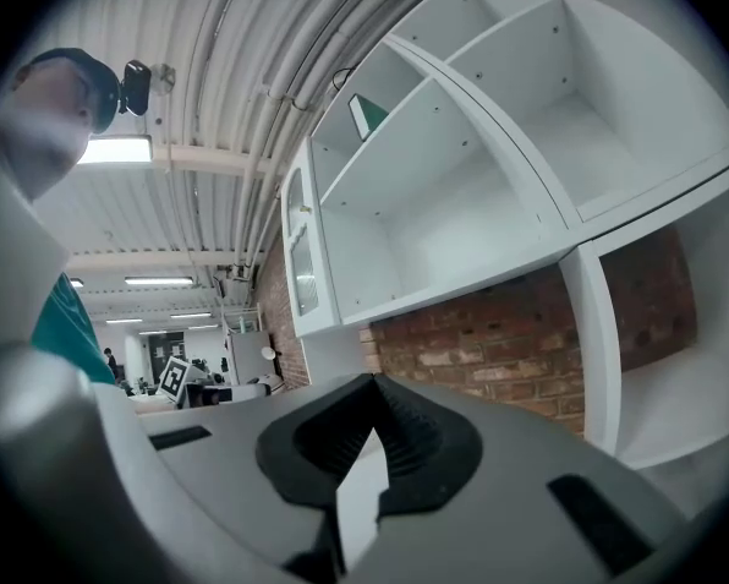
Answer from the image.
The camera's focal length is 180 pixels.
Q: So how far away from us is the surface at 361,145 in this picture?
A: 59.8cm or so.
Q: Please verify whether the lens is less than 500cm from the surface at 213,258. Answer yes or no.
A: yes
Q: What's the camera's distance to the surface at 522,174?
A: About 14.4cm from the camera.
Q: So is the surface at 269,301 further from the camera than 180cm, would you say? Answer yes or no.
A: yes
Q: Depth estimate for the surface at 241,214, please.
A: 155.6cm from the camera.
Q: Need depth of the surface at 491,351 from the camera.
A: I'd estimate 42.5cm.
